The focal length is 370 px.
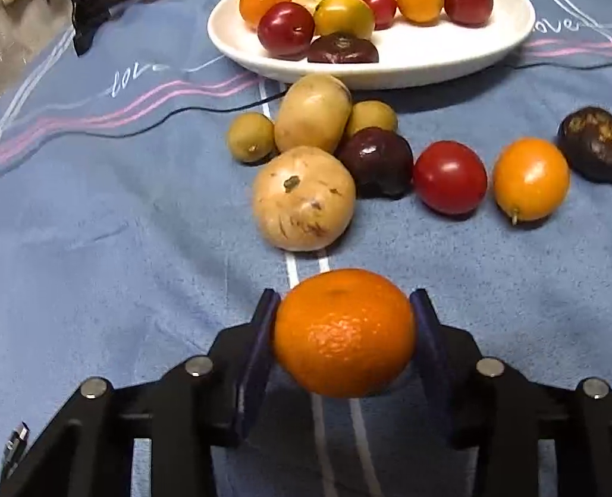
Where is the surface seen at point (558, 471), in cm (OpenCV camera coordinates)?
(5.4, 5.3, 5.6)

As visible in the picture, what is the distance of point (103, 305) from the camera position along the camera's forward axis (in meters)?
0.153

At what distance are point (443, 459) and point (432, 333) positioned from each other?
4.8cm

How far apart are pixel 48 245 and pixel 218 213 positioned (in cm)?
11.5

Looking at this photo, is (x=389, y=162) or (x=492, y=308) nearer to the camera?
(x=492, y=308)

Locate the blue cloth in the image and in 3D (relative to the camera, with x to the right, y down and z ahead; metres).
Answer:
[104, 242], at (-0.106, 0.000, 0.172)

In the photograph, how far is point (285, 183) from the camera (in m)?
0.137

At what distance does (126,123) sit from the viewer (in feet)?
0.748

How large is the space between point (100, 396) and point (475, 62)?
0.211 m

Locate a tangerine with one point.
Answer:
(345, 339)

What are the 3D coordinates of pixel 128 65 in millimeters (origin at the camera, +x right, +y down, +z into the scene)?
(-169, -161, 279)

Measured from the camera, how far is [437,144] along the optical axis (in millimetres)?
142

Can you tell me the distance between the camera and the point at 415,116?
0.612 feet

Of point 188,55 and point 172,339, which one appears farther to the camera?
point 188,55

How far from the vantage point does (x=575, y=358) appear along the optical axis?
105 mm

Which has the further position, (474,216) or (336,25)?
(336,25)

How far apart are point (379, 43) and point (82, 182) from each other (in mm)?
222

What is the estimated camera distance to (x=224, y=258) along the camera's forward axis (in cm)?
15.6

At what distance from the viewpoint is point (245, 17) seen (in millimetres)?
242
